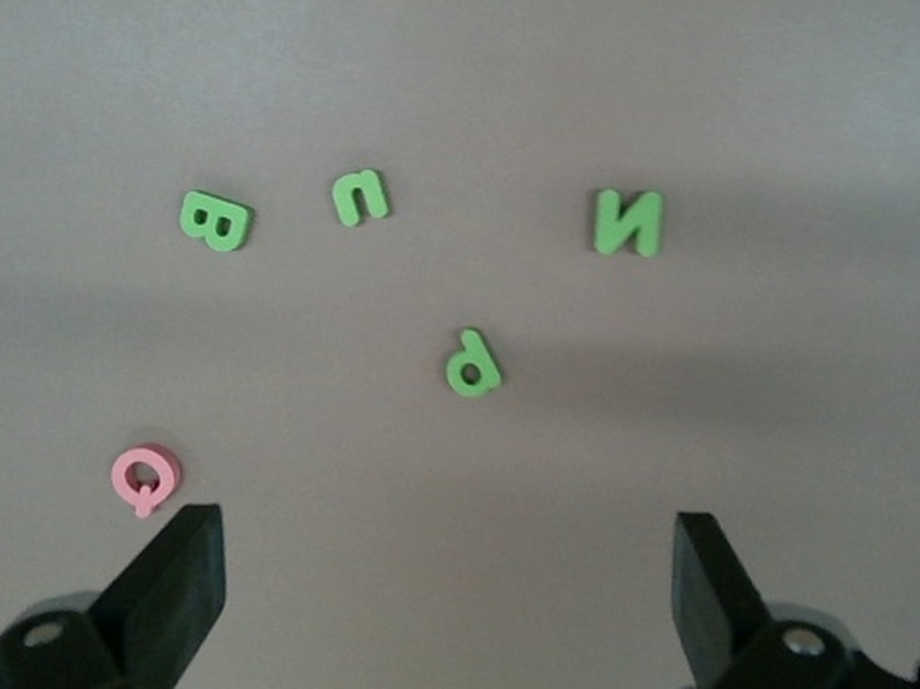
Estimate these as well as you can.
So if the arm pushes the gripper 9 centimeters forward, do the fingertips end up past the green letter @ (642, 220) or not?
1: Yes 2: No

2

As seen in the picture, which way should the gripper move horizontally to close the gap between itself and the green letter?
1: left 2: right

2

